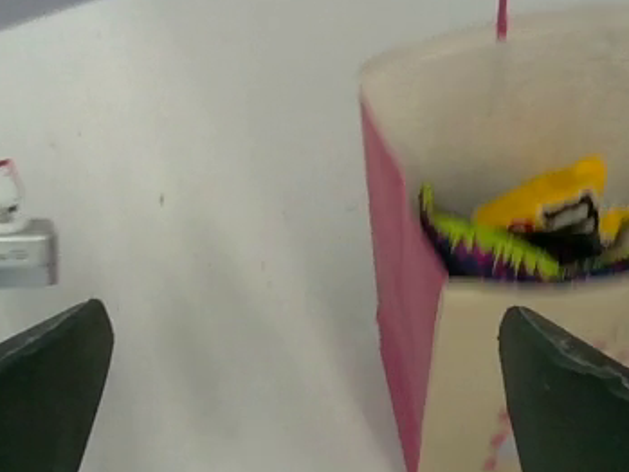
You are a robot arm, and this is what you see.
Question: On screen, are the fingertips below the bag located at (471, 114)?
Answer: Yes.

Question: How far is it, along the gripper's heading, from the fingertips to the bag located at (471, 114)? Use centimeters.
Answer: About 17.4cm.

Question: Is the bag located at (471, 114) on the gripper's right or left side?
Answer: Right.

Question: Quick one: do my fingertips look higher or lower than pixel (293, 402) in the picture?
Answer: Higher.

